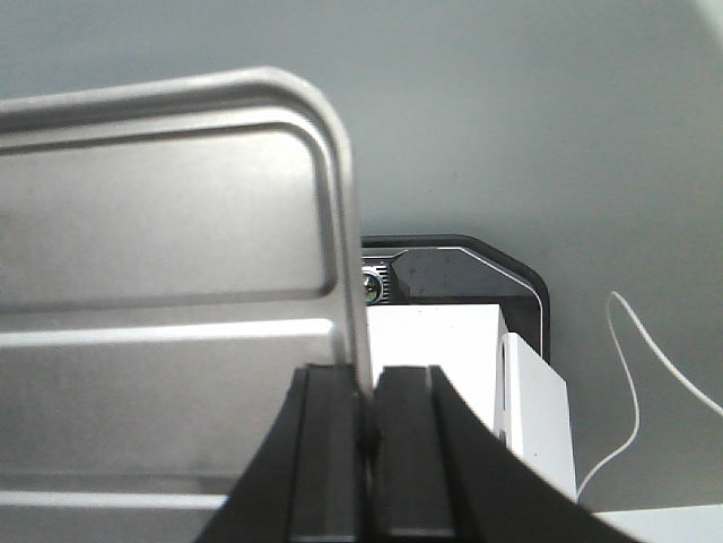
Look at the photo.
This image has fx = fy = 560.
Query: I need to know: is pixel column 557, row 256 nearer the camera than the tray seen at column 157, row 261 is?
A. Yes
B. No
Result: B
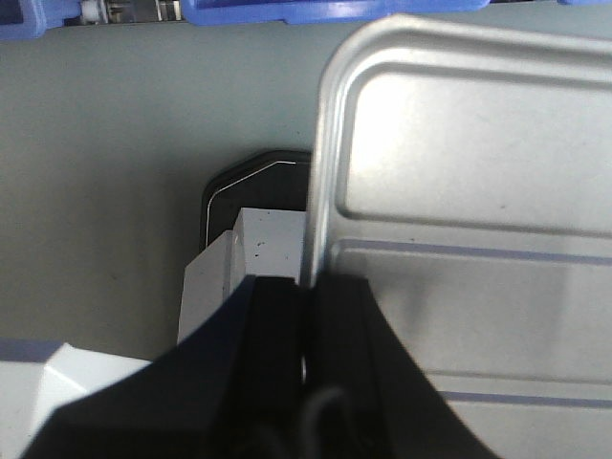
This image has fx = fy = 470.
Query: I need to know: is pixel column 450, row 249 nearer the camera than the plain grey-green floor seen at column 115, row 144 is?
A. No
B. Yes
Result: B
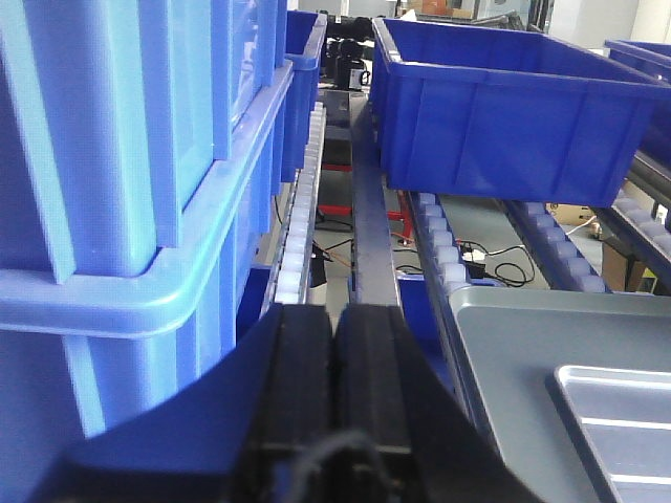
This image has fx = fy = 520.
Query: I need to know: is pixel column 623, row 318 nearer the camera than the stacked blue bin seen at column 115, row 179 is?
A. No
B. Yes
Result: A
